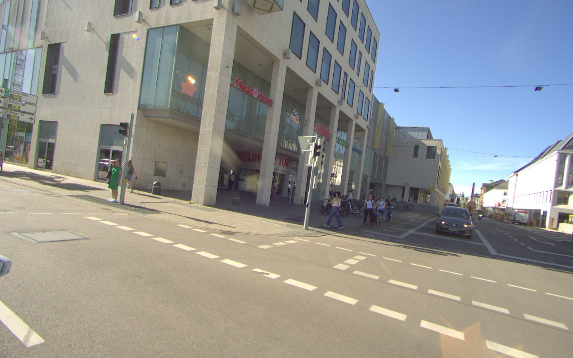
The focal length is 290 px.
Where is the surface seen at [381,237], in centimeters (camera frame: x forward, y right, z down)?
(1260, 403, 208)

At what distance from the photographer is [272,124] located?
19022mm

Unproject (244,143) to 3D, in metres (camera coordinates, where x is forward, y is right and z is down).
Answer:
(23.05, -3.41, -3.32)

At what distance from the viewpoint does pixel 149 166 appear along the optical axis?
60.3 ft

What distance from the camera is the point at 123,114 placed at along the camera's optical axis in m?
17.7

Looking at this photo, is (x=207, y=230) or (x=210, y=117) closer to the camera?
(x=207, y=230)

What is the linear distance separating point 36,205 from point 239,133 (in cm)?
1366

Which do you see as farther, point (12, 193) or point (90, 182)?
point (90, 182)

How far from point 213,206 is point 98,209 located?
5.61 metres

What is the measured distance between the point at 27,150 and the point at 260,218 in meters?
21.8

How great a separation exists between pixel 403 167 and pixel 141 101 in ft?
184

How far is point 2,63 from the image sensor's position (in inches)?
1005

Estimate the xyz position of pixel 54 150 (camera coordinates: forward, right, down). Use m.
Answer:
(20.79, -16.45, -2.47)

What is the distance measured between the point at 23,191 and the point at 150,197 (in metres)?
4.90

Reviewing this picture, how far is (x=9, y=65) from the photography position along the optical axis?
81.9 ft

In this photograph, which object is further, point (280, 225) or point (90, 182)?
point (90, 182)

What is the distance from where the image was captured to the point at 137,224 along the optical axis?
8193 millimetres

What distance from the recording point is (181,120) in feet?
56.9

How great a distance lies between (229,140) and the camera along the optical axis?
22712 mm

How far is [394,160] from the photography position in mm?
63547

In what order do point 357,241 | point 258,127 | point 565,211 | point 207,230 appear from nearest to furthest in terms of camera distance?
point 207,230 → point 357,241 → point 258,127 → point 565,211

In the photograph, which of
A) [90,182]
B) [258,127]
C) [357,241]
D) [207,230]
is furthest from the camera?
[258,127]

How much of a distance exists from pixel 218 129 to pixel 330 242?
852cm
